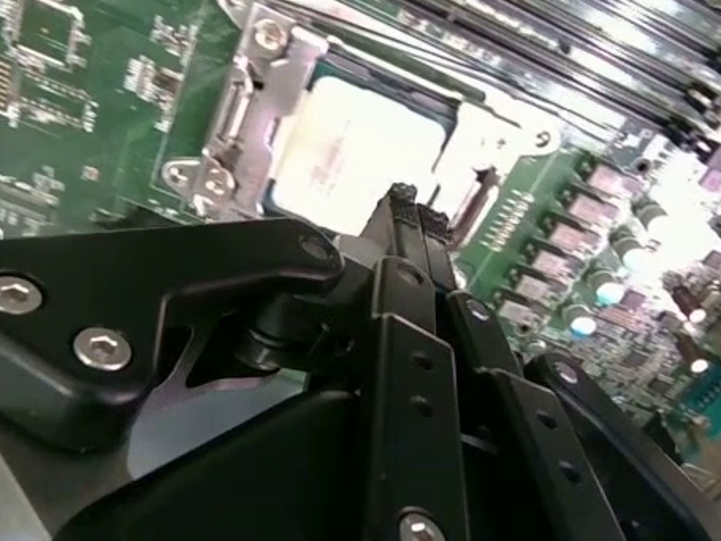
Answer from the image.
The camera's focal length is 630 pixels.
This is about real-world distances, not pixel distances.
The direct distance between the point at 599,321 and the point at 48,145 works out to 0.187 meters.
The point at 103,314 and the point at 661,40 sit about 0.156 meters from each other.
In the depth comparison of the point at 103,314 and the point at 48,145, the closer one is the point at 103,314.
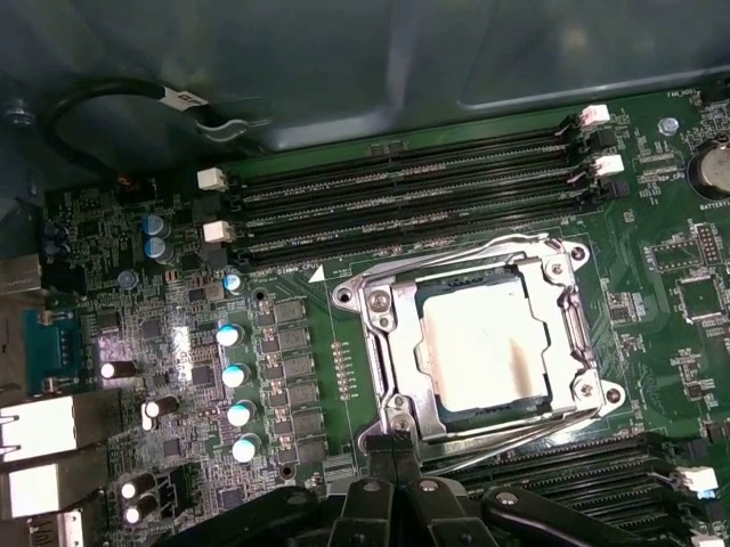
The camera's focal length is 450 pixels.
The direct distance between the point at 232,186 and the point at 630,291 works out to 0.160 meters.
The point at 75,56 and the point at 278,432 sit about 0.133 meters from each other.
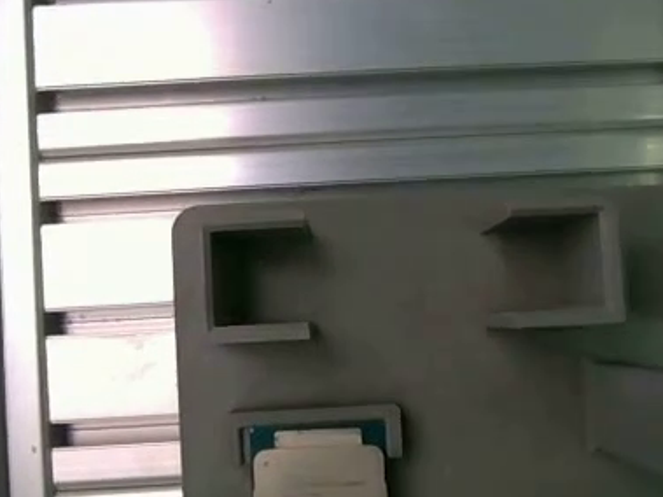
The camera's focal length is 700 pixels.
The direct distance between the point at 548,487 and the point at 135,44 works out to 0.216 meters.
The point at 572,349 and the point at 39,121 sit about 0.208 meters from each other.
